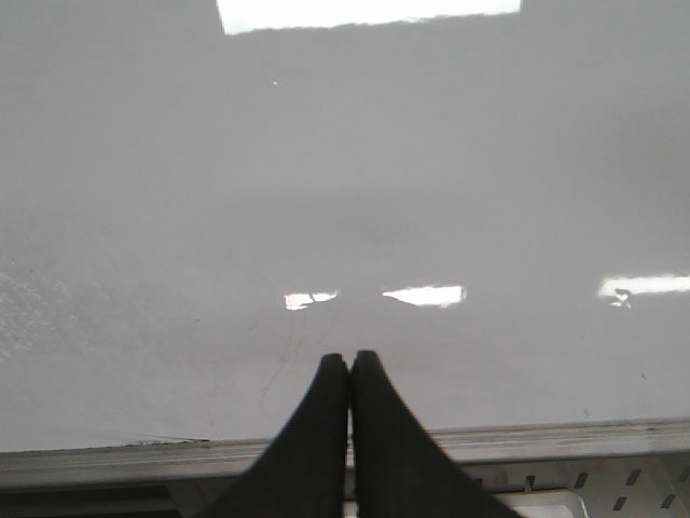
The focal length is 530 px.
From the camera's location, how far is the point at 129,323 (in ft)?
0.99

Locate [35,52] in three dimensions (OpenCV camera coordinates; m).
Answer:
(-0.178, -0.110, 0.301)

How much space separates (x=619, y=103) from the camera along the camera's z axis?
29.4cm

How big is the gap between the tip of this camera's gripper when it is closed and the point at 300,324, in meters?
0.19

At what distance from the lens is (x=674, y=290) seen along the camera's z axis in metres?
0.30

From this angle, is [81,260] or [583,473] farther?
[583,473]

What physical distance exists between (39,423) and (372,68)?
10.87 inches

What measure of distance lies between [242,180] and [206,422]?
13.9 centimetres

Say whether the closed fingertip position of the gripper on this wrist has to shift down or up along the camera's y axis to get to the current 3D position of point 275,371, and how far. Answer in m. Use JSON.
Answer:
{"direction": "down", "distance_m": 0.039}

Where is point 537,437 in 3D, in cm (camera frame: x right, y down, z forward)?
(10.4, 10.5, 29.5)

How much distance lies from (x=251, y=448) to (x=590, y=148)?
0.25 meters

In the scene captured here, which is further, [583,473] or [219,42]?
[583,473]

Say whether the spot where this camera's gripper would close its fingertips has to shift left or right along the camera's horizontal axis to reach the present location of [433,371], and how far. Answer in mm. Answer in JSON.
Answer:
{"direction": "right", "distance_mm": 47}

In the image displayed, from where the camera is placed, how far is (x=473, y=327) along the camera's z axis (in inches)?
11.75

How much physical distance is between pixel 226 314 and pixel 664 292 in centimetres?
24.5

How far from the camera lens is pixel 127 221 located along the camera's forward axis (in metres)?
0.30

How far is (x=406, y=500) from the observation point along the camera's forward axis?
0.206 feet

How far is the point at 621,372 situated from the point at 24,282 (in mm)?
341

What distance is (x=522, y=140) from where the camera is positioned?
0.30m

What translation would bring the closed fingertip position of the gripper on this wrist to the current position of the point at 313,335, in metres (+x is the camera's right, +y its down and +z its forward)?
(-0.021, 0.018, 0.183)

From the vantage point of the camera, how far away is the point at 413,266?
0.981 feet

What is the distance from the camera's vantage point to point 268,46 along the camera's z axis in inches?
11.71

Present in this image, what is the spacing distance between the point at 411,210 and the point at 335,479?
0.782 ft

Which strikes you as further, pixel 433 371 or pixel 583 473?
pixel 583 473

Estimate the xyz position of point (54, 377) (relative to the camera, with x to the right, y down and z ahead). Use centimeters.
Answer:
(-16.8, 7.4, 30.4)
